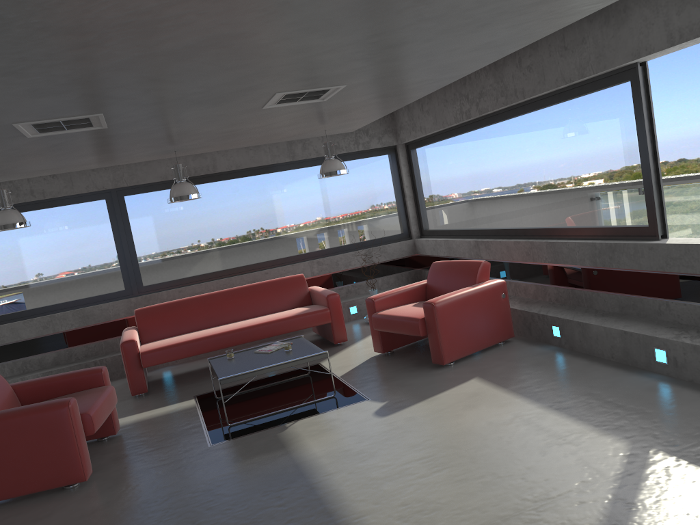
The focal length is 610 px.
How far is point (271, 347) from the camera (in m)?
6.140
